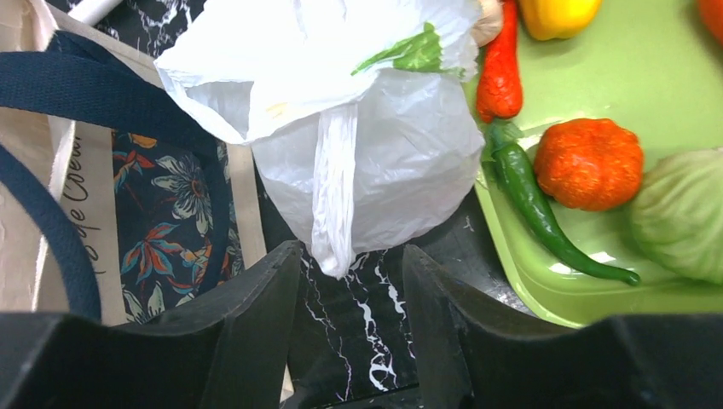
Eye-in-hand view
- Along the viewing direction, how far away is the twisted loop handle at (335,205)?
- 0.181 meters
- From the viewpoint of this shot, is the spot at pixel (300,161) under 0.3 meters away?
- yes
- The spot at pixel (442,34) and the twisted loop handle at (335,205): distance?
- 0.092 meters
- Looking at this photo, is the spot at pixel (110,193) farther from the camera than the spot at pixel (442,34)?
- yes
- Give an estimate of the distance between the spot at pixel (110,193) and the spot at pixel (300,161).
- 0.167 meters
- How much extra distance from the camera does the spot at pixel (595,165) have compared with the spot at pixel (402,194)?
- 0.048 meters
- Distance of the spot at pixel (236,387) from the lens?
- 0.073 meters
